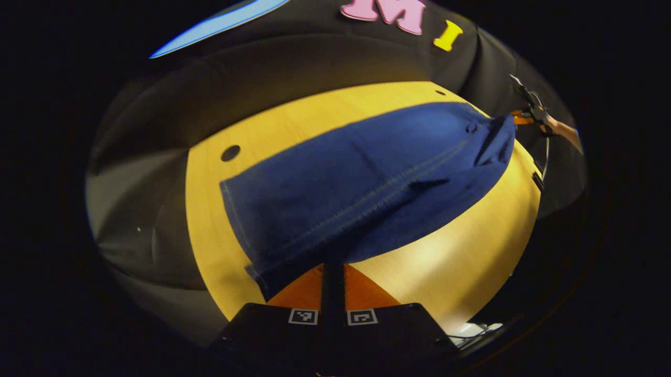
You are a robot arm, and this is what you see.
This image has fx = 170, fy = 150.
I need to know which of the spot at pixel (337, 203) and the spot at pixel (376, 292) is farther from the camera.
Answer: the spot at pixel (337, 203)
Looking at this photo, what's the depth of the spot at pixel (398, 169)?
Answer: about 25.5 cm
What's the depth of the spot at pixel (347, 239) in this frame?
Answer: about 20.9 cm
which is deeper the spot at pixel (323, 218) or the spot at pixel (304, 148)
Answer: the spot at pixel (304, 148)
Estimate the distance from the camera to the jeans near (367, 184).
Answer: about 24.6 cm
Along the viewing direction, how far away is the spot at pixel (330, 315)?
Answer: about 6.6 cm
